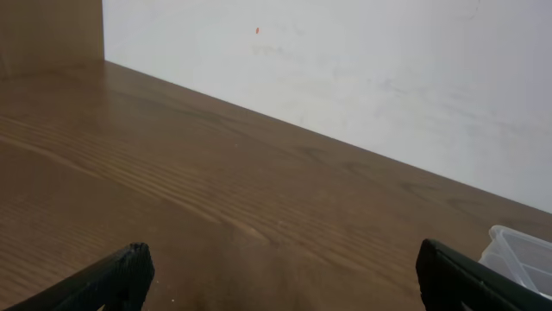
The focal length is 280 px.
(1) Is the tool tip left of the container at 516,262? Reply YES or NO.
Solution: YES
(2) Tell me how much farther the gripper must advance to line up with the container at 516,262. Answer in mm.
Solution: Approximately 114 millimetres.
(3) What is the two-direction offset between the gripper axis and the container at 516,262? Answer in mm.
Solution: 217 millimetres right, 125 millimetres down.
